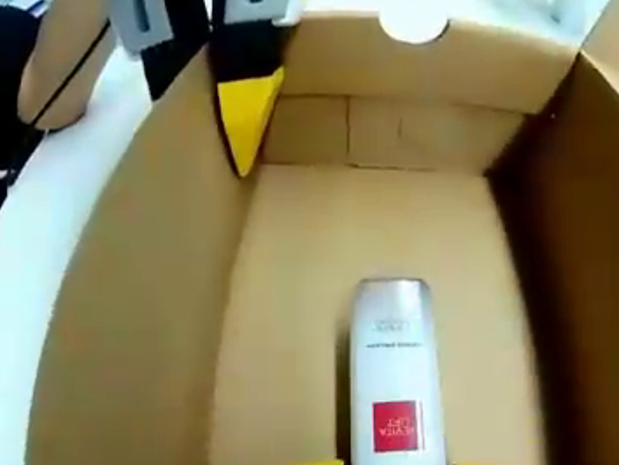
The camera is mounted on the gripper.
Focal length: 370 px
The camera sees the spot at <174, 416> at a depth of 10.5 cm.
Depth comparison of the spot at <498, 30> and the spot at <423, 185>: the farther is the spot at <423, 185>.
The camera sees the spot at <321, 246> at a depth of 17.3 cm.
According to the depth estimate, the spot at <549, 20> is 41.8 cm from the camera.
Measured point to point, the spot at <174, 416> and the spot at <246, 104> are 11.3 cm apart.
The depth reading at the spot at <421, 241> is 17.0 cm.
